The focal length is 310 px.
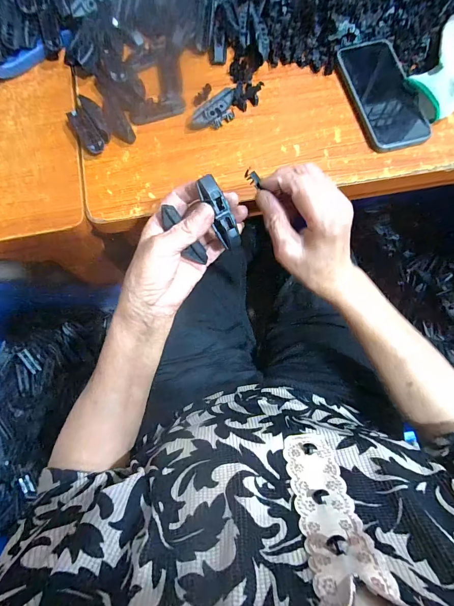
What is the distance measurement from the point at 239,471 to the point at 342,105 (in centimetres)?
46.2

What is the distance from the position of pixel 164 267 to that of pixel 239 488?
19.3cm

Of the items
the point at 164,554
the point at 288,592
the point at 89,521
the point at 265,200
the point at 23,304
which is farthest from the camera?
the point at 23,304

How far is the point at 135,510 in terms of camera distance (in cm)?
21.8

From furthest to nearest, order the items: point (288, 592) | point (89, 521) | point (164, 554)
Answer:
point (89, 521)
point (164, 554)
point (288, 592)

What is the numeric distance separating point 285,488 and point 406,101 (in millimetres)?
485

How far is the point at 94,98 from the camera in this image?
430mm

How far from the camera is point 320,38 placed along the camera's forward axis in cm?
43.7

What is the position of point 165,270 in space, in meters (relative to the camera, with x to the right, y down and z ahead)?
(-0.059, -0.031, 0.298)

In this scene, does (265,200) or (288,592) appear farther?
(265,200)

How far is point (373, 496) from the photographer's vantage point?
21.7 cm

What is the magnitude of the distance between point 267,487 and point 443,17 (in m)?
0.653

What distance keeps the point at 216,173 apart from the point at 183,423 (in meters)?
0.302

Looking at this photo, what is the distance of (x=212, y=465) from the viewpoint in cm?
23.5

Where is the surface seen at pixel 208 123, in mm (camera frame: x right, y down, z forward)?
(-23, -233, 408)

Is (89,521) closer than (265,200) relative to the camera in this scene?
Yes

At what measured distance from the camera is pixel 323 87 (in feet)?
1.427

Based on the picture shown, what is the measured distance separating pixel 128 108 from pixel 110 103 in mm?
23

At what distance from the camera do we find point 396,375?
32.5cm

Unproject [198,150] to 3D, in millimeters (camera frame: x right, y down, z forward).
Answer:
(-37, -197, 407)

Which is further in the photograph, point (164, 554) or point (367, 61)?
point (367, 61)

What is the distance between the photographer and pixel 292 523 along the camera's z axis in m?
0.203

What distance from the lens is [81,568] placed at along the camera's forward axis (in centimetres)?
18.5
